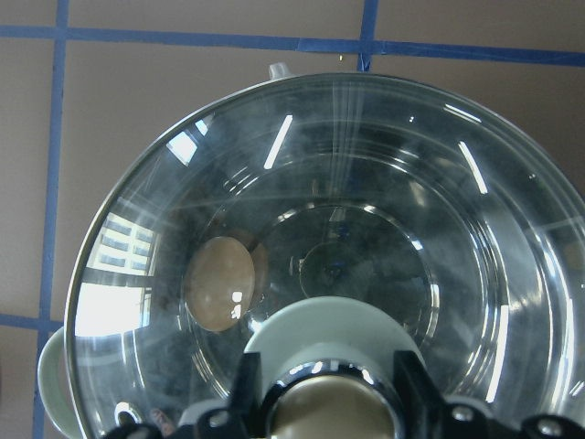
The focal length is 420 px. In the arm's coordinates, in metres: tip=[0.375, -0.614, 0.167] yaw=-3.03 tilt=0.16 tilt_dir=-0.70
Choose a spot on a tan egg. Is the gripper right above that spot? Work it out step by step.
Tan egg: at (218, 283)
Going straight down, the gripper lands at: (326, 375)
Offset right in the picture ≈ -0.068 m
Offset up in the picture ≈ 0.025 m
Picture right, in the arm's axes = (cos(yaw), sin(yaw)) = (cos(-3.03), sin(-3.03)) = (-0.994, -0.111)
Picture up, in the arm's axes = (-sin(yaw), cos(yaw)) = (0.111, -0.994)
Move = offset right × picture right + offset up × picture up = -0.068 × (-0.994, -0.111) + 0.025 × (0.111, -0.994) = (0.070, -0.017) m
Goal = tip + move = (0.375, -0.614) + (0.070, -0.017) = (0.445, -0.631) m
Distance to move = √(0.070² + (-0.017)²) = 0.072 m
Lined up (within 0.02 m)? 0.072 ≥ 0.02, so no
